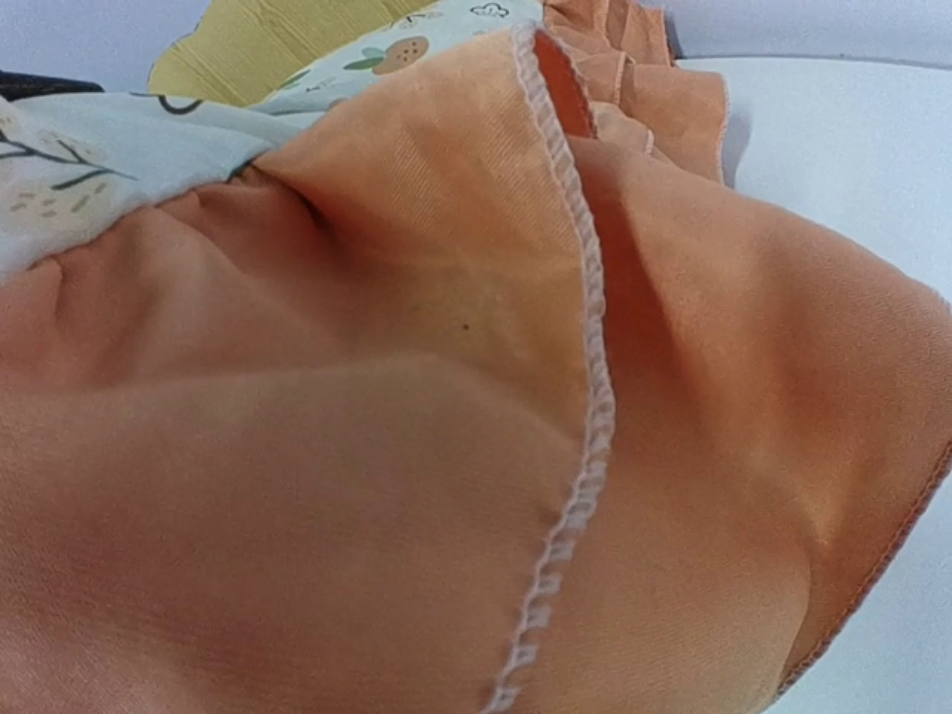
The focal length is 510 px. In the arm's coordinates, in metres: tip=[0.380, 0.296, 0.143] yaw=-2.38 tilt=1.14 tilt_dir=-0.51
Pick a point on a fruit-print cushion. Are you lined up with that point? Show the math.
Fruit-print cushion: at (448, 23)
Spot straight below the gripper: (645, 628)
Gap right in the image ≈ -0.004 m
Gap up in the image ≈ 0.307 m
Image right, in the arm's axes = (cos(yaw), sin(yaw)) = (cos(-2.38), sin(-2.38)) = (-0.724, -0.690)
Image up, in the arm's axes = (-sin(yaw), cos(yaw)) = (0.690, -0.724)
Move = gap right · image right + gap up · image up = -0.004 · (-0.724, -0.690) + 0.307 · (0.690, -0.724) = (0.215, -0.220) m
Goal = tip + move = (0.380, 0.296) + (0.215, -0.220) = (0.595, 0.076) m
Length of the move = √(0.215² + (-0.220)²) = 0.308 m
Lined up (within 0.02 m)? 0.308 ≥ 0.02, so no
